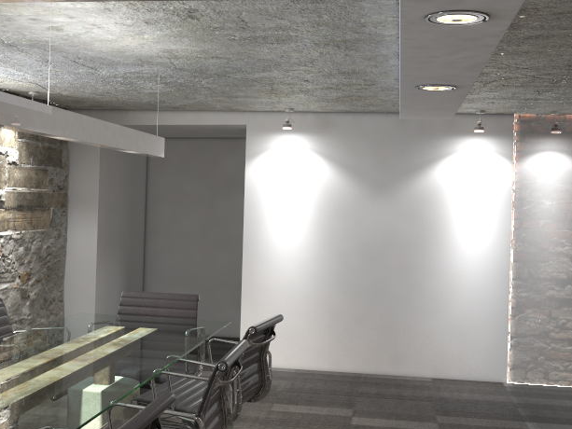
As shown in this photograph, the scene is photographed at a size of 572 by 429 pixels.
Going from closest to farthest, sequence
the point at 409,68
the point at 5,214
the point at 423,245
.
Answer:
the point at 409,68
the point at 5,214
the point at 423,245

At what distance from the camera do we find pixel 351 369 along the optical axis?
687 centimetres

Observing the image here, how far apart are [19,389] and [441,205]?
4.50 metres

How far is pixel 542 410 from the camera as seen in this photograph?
506 centimetres

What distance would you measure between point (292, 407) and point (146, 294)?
4.73ft

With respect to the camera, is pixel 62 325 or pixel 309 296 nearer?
pixel 62 325

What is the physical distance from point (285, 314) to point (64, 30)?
3.76 meters

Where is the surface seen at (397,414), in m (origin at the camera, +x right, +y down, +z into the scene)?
(0.74, 1.33, 5.57)

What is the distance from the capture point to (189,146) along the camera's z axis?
844cm

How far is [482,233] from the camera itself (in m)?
6.72

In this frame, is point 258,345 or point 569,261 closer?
point 258,345

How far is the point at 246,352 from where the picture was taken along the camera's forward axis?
3839 millimetres

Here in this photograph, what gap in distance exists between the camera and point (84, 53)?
171 inches

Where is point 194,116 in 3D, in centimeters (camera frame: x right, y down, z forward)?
(-78, -84, 703)

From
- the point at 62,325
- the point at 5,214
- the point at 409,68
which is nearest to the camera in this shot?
the point at 409,68

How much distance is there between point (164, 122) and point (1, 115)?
14.2ft

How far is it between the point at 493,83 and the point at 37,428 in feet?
11.8

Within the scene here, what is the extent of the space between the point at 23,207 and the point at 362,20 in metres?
3.84

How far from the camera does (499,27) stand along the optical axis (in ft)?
9.31

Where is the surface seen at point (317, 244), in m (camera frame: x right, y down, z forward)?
(0.26, 0.25, 6.90)

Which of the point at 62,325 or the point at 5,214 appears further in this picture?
the point at 5,214

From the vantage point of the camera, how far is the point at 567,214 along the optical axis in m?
4.45

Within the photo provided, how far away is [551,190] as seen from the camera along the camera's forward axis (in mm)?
4963
